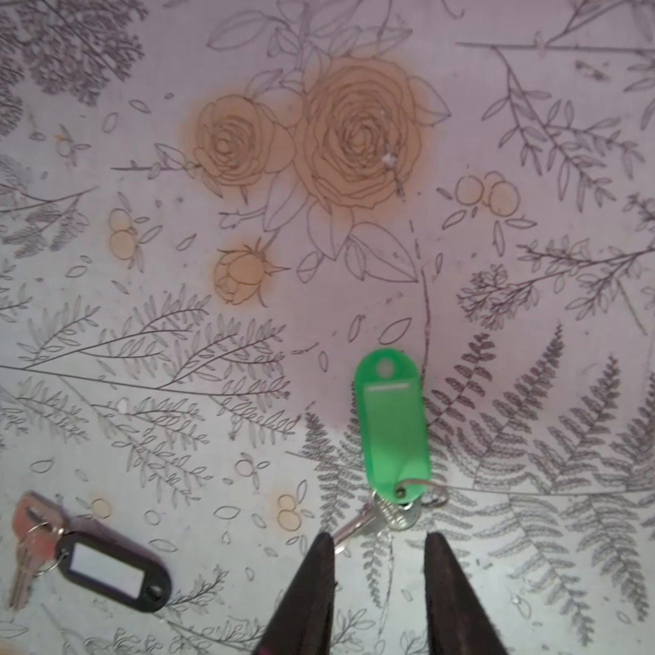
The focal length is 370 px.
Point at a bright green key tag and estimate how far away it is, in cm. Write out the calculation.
Pixel: (390, 405)
Edge pixels: (361, 430), (425, 421)
Apparent size = √((425 − 361)² + (430 − 421)²) = 65 px
Physical size ≈ 2.1 cm
Distance from the camera = focal length × physical size ÷ apparent size = 370 × 2.1 ÷ 65 = 12.0 cm
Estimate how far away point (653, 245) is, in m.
0.106
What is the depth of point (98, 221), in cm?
13.0
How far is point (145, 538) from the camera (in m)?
0.145
